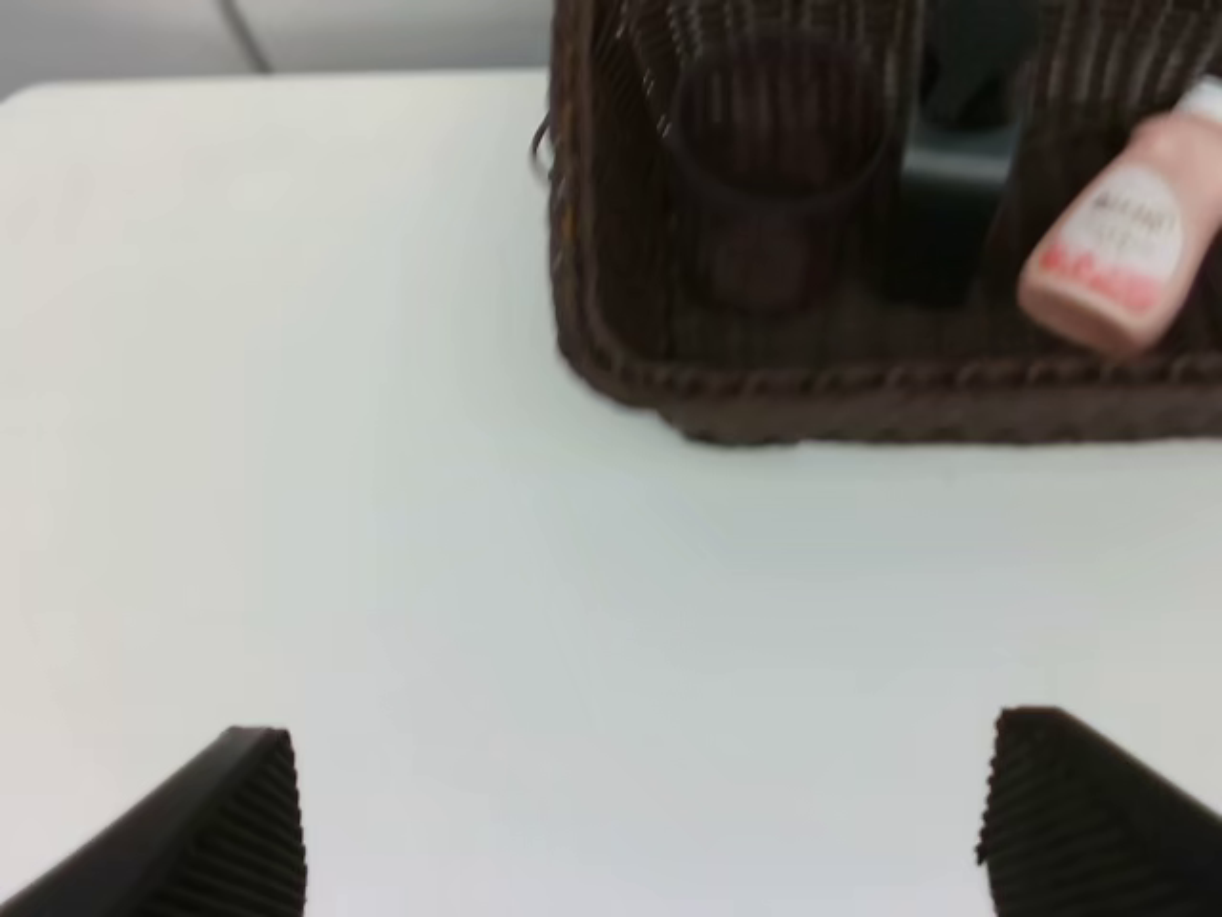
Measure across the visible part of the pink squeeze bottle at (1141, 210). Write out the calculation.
True span ≈ 5.0 cm
Edge pixels: (1098, 176), (1202, 260)
Apparent span = √((1202 - 1098)² + (260 - 176)²) = 134 px
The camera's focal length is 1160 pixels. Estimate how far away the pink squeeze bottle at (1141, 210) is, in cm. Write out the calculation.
Distance = focal length × true span / apparent span = 1160 × 5.0 / 134 = 43.3 cm
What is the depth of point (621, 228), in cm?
43.7
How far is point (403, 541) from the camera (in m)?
0.47
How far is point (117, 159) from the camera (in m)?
0.54
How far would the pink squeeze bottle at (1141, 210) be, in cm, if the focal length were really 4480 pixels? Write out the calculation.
Distance = focal length × true span / apparent span = 4480 × 5.0 / 134 = 167.2 cm
